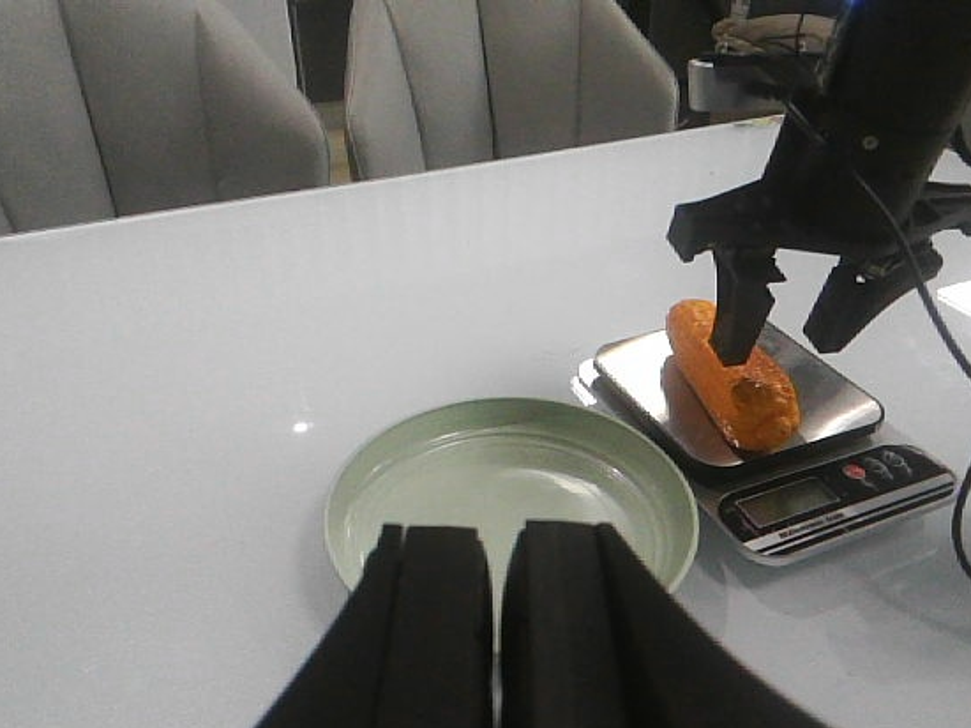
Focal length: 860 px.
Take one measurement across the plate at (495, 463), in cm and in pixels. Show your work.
True size ≈ 19.6 cm
Edge pixels: (325, 522), (685, 482)
Size in the image = √((685 - 325)² + (522 - 482)²) = 362 px
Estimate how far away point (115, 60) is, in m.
1.055
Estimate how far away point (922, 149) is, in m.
0.363
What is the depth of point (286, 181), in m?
1.093
